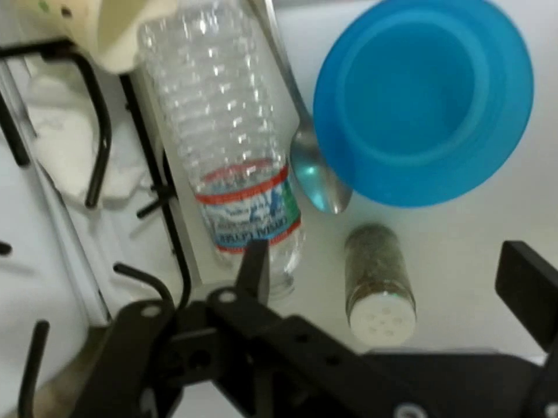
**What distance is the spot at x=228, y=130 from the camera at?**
0.260m

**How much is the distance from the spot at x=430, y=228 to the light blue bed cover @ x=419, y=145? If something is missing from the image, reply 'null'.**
null

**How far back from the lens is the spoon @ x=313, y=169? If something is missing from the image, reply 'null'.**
0.283m

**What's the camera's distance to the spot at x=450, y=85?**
0.269m

